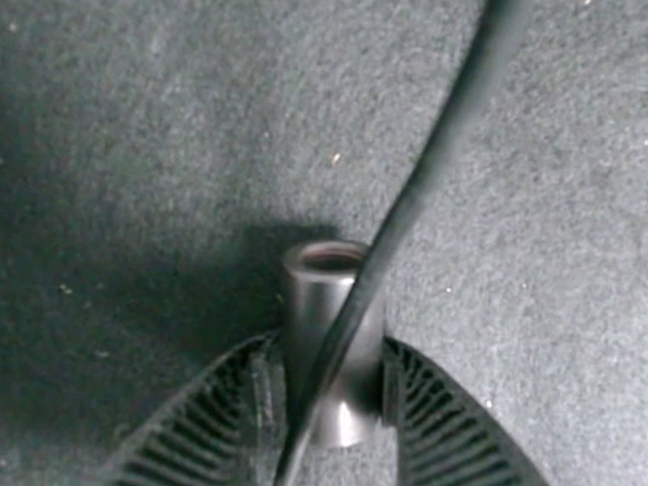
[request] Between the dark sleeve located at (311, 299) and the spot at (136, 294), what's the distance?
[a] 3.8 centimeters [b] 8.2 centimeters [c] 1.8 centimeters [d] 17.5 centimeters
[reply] a
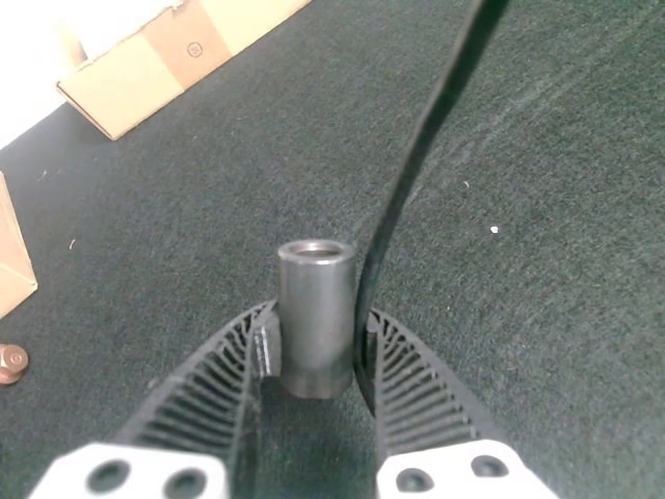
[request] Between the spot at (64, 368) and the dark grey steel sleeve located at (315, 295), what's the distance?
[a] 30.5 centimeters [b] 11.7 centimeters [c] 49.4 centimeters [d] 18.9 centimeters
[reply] d
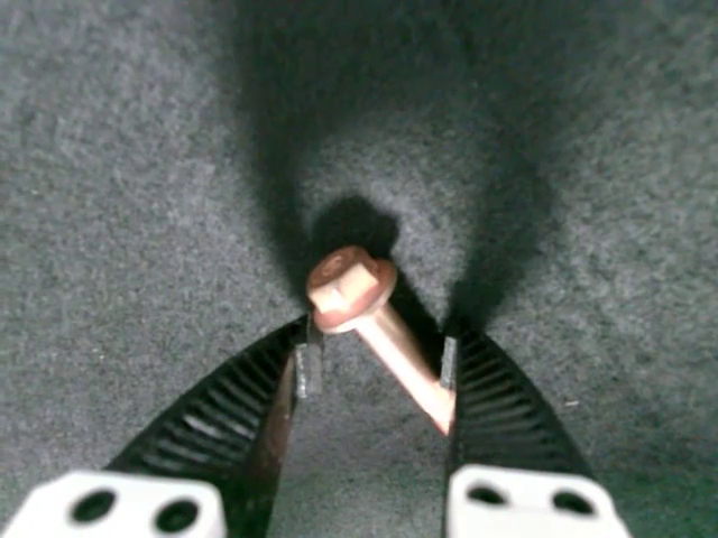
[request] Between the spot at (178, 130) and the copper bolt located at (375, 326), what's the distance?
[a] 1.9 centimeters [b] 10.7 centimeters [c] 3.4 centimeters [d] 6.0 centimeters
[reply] d
